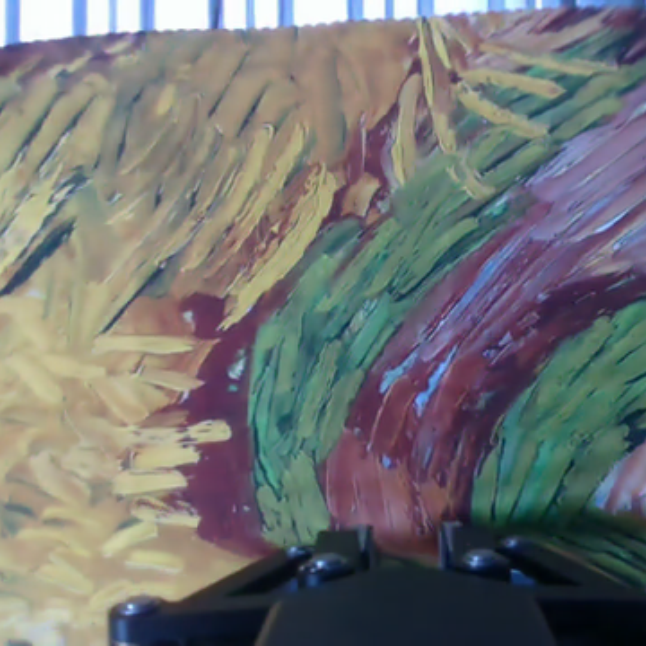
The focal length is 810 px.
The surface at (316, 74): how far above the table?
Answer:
It's 0.0 centimetres up.
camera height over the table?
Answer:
The camera is at 45.2 centimetres.
